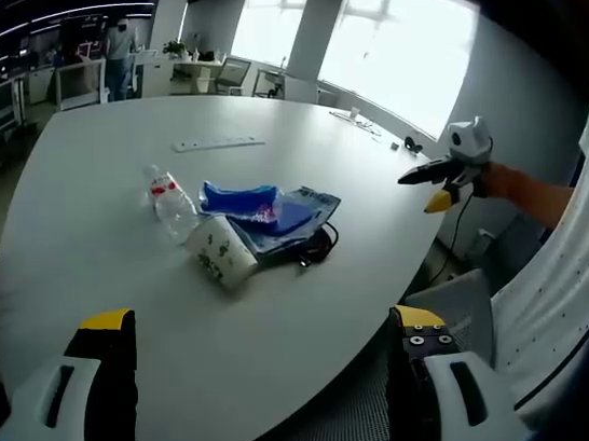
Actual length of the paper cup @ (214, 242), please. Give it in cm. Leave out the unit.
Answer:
8.6
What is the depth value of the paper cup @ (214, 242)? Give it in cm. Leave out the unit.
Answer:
27.4
